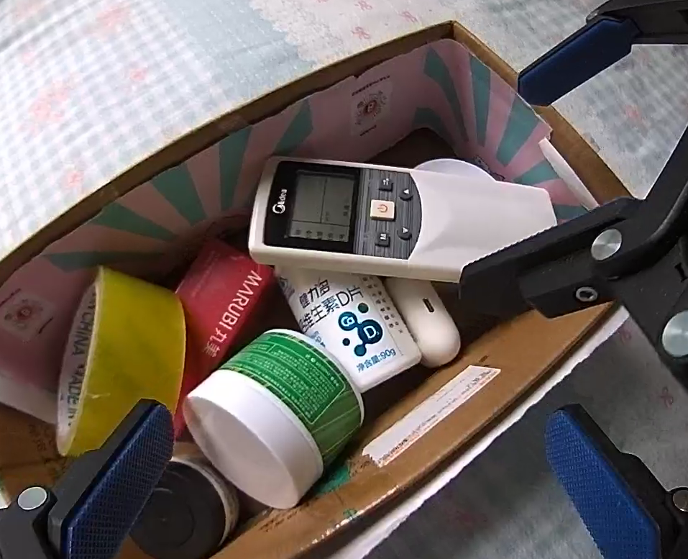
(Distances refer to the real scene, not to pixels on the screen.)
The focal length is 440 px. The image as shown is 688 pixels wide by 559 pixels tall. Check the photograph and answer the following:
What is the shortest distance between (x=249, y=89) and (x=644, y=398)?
1.216 ft

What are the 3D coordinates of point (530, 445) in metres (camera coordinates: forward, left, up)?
(0.240, -0.113, -0.101)

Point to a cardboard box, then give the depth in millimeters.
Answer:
[505,357], 193 millimeters

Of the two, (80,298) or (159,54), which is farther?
(159,54)

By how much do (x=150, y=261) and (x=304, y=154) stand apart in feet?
0.359

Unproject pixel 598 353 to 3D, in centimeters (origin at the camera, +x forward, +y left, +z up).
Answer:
(26.0, -17.0, -4.9)

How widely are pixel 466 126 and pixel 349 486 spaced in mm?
222

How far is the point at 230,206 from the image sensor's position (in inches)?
9.76

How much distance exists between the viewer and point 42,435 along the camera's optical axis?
7.50 inches

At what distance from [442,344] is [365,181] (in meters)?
0.095

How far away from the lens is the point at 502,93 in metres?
0.221

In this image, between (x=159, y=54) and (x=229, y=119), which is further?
(x=159, y=54)

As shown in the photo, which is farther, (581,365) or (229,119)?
(581,365)

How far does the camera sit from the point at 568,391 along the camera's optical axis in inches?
9.90

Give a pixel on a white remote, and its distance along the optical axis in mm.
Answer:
[361,217], 220 mm

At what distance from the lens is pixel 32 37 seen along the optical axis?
34.5 centimetres

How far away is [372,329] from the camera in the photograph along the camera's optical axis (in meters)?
0.221

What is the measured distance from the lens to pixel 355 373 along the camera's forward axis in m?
0.214

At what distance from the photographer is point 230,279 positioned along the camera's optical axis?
232mm

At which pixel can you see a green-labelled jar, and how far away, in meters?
[283,406], 0.181 meters

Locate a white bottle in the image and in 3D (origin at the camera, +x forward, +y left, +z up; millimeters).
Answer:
(354, 334), at (219, -5, -27)
